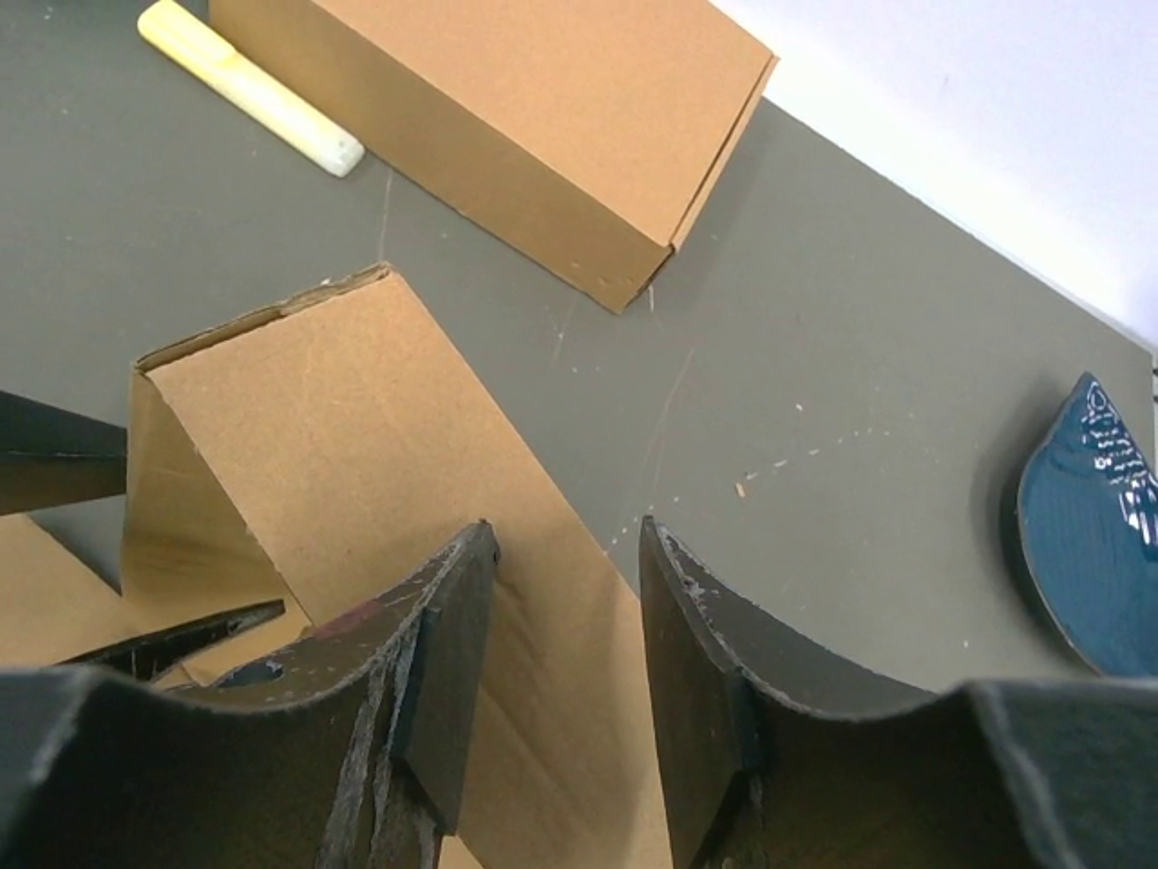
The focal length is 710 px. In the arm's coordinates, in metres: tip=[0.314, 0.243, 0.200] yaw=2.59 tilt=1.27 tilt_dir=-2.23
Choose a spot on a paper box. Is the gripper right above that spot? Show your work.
Paper box: pixel (315, 439)
Spot straight below the gripper: (546, 546)
Error right in the image: about -0.051 m
Error up in the image: about 0.017 m
Image right, in the arm's axes = (cos(yaw), sin(yaw)) = (cos(2.59), sin(2.59)) = (-0.852, 0.524)
Image up, in the arm's axes = (-sin(yaw), cos(yaw)) = (-0.524, -0.852)
Move = error right * image right + error up * image up = -0.051 * (-0.852, 0.524) + 0.017 * (-0.524, -0.852) = (0.035, -0.041) m
Goal = tip + move = (0.314, 0.243) + (0.035, -0.041) = (0.349, 0.202) m
Length of the move = sqrt(0.035^2 + (-0.041)^2) = 0.054 m
Lined up (within 0.02 m)? 0.054 >= 0.02, so no
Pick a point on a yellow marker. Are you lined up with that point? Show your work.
Yellow marker: pixel (167, 26)
Spot straight below the gripper: (546, 546)
Error right in the image: about -0.151 m
Error up in the image: about 0.276 m
Image right, in the arm's axes = (cos(yaw), sin(yaw)) = (cos(2.59), sin(2.59)) = (-0.852, 0.524)
Image up, in the arm's axes = (-sin(yaw), cos(yaw)) = (-0.524, -0.852)
Move = error right * image right + error up * image up = -0.151 * (-0.852, 0.524) + 0.276 * (-0.524, -0.852) = (-0.016, -0.314) m
Goal = tip + move = (0.314, 0.243) + (-0.016, -0.314) = (0.298, -0.071) m
Length of the move = sqrt((-0.016)^2 + (-0.314)^2) = 0.314 m
Lined up (within 0.02 m)? 0.314 >= 0.02, so no
